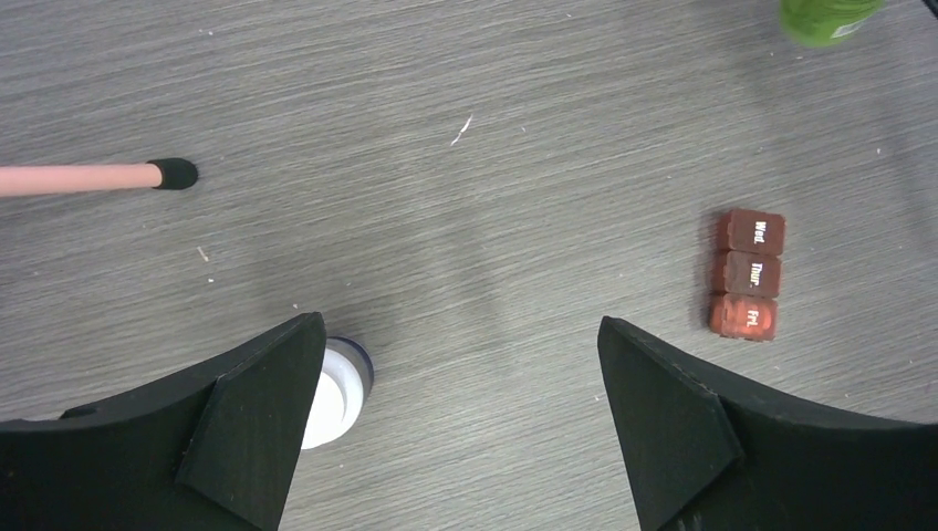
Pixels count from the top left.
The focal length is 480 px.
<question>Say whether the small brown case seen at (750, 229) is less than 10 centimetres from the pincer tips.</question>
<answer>nope</answer>
